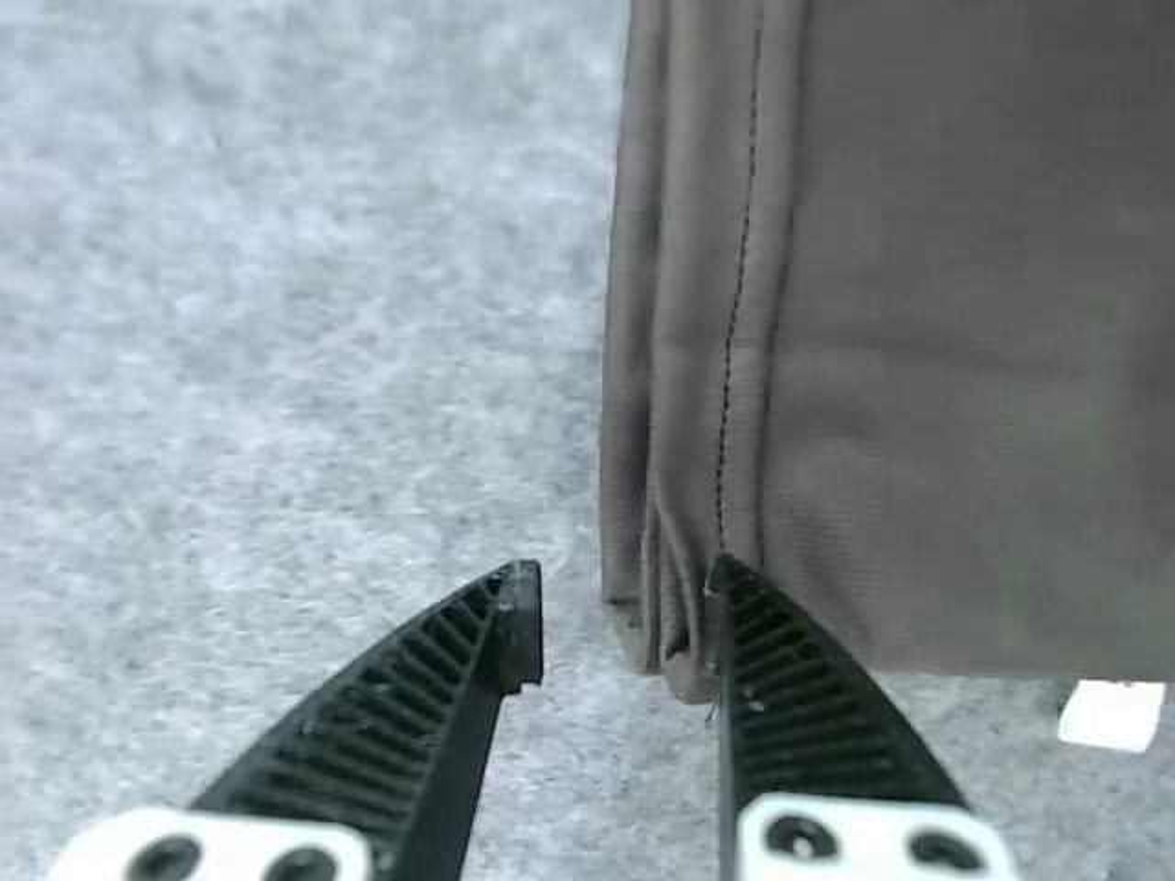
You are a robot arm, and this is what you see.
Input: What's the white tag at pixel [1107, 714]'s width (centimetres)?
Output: It's about 1.5 centimetres across.
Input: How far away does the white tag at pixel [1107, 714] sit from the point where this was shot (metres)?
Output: I'd estimate 0.137 metres.
